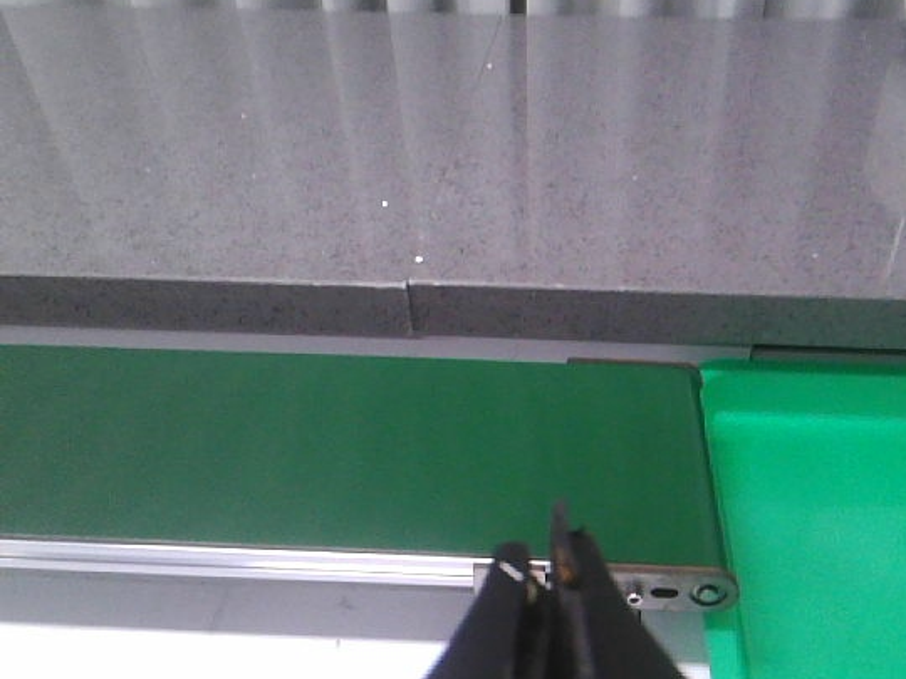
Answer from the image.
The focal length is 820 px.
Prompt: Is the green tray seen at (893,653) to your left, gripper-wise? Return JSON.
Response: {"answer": false}

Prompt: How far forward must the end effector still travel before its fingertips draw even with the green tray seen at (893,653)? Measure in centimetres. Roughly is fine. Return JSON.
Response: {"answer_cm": 25}

